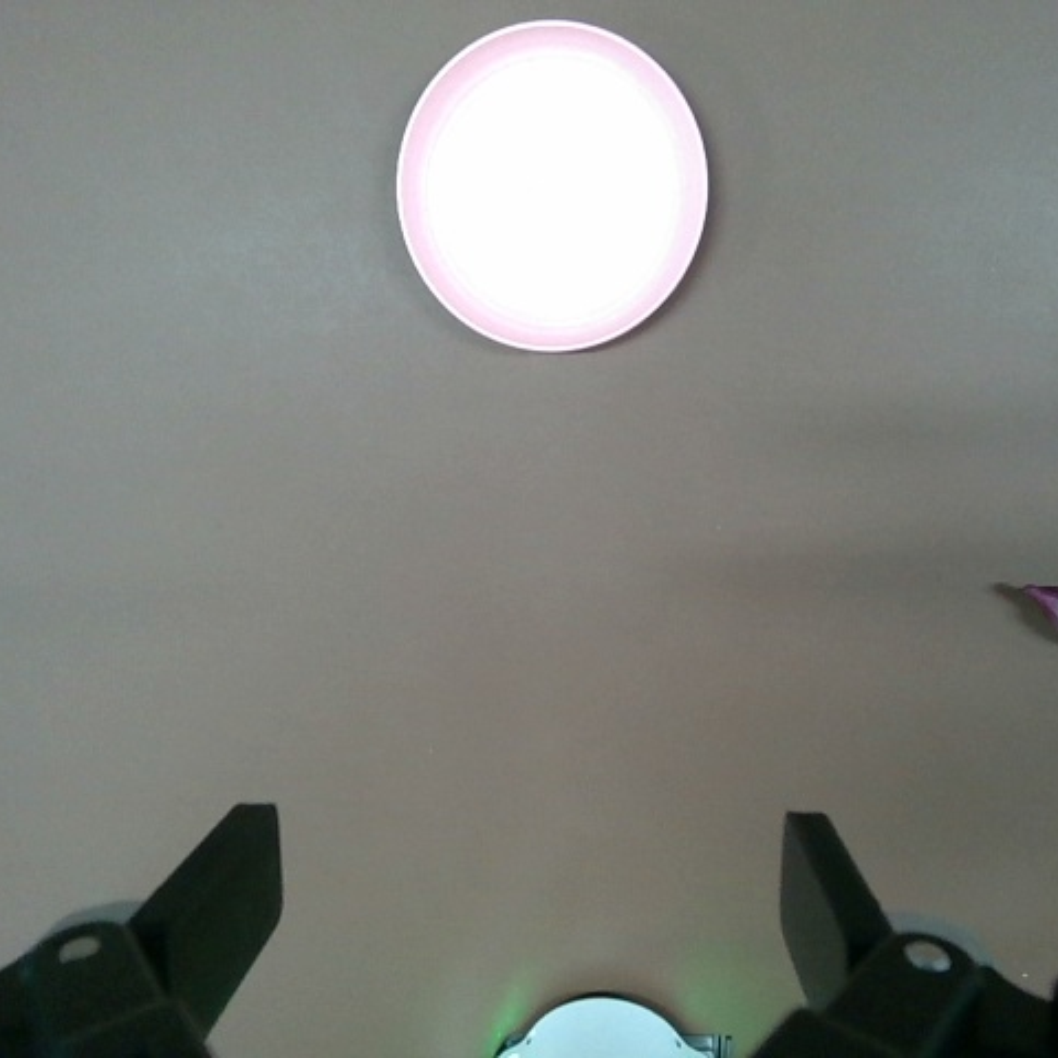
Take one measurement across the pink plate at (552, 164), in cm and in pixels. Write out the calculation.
Physical span ≈ 19.6 cm
Edges: (397, 186), (706, 186)
Span in pixels = 706 − 397 = 309 px
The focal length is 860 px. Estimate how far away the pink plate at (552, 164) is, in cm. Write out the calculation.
Depth = focal length × physical span ÷ span in pixels = 860 × 19.6 ÷ 309 = 54.6 cm
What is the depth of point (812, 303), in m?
0.571
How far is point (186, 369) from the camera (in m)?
0.603
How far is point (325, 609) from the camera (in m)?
0.641
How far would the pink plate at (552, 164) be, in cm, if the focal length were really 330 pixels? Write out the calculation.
Depth = focal length × physical span ÷ span in pixels = 330 × 19.6 ÷ 309 = 20.9 cm
